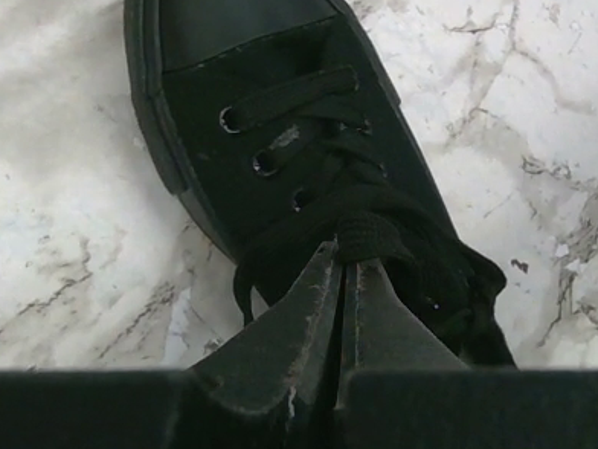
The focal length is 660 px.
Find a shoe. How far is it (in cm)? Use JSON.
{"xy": [286, 155], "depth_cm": 19.9}
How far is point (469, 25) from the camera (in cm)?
30.9
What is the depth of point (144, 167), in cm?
22.7
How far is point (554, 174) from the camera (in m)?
0.31
